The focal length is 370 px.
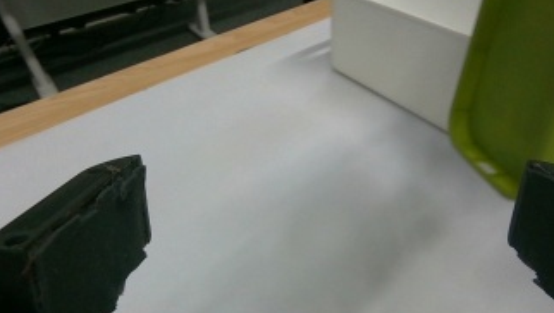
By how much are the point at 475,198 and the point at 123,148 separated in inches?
11.79

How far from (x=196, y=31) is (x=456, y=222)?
182.8 centimetres

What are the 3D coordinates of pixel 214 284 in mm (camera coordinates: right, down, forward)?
(-40, 82, 239)

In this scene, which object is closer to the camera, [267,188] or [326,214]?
[326,214]

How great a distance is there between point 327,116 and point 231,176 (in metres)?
0.116

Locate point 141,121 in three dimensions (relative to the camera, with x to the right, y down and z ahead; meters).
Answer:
(-0.131, -0.034, 0.369)

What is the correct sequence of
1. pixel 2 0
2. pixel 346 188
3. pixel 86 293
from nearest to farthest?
pixel 86 293 < pixel 346 188 < pixel 2 0

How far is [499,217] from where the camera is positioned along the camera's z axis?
0.266m

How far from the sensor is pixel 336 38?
389 millimetres

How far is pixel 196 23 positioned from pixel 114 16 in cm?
50.1

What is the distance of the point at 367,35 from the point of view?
1.158 feet

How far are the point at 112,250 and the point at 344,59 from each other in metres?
0.356

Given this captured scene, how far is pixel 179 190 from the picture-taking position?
301 mm

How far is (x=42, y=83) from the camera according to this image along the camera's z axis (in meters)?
1.520

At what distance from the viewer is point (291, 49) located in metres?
0.465

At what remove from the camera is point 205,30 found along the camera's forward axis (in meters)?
1.840

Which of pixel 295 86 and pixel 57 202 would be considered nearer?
pixel 57 202

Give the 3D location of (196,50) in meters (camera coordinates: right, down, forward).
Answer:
(-0.108, -0.144, 0.515)

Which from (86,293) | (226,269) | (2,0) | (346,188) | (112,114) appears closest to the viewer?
(86,293)

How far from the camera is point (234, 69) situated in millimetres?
436

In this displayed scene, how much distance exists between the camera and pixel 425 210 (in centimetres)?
27.5

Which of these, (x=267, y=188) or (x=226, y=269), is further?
(x=267, y=188)

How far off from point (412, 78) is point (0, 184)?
362mm
